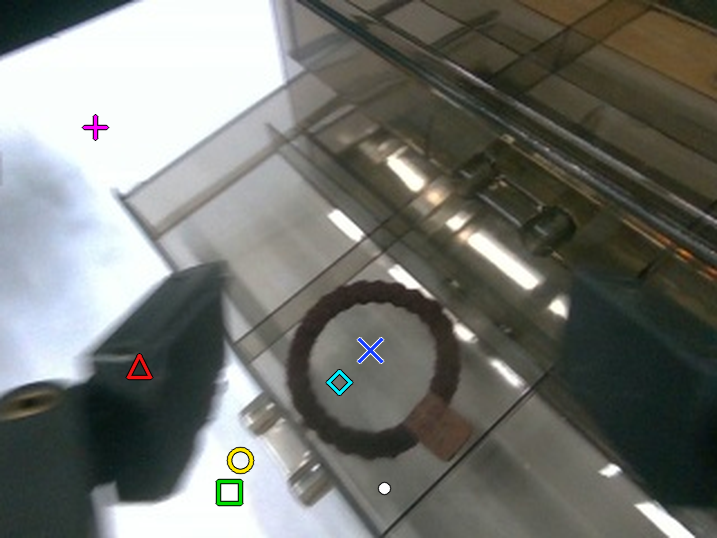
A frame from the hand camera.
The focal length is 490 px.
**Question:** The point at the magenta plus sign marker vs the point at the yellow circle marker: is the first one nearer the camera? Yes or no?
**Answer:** No.

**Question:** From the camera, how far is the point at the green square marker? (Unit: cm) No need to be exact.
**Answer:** 17 cm.

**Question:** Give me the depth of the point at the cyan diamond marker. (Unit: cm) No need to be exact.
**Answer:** 19 cm.

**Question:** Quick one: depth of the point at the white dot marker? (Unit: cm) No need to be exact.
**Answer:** 17 cm.

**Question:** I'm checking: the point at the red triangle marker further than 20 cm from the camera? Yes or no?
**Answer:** No.

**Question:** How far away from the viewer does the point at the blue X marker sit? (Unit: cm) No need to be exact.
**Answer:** 20 cm.

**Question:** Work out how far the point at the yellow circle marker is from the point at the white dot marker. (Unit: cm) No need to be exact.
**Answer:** 5 cm.

